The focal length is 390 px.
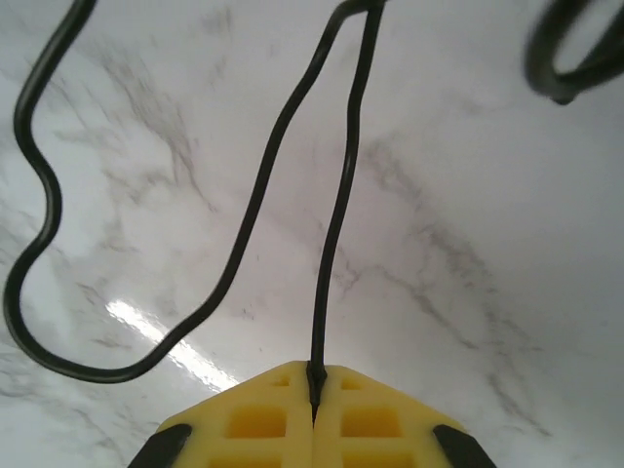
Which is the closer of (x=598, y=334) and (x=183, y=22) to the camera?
(x=598, y=334)

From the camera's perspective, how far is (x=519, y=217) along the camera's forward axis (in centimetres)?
14.1

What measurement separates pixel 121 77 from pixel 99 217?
0.198 ft

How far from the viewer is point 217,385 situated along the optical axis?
151mm

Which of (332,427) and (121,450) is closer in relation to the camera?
(332,427)

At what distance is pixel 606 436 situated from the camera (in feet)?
0.441

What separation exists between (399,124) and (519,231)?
0.060 m

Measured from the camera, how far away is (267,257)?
0.151m

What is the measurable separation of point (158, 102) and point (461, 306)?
0.146 meters

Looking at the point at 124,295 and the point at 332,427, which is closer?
the point at 332,427

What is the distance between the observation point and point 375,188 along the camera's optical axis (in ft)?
0.484

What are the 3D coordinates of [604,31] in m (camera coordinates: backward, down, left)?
(-0.140, -0.075, -0.107)

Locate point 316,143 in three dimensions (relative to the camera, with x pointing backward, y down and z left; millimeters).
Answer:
(-151, -37, -2)

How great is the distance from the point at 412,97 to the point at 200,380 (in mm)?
139

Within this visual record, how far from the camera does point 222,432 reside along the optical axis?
2.54 inches

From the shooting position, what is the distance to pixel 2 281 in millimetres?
164

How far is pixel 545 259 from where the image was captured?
139 mm

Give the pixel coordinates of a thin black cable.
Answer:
(341, 195)
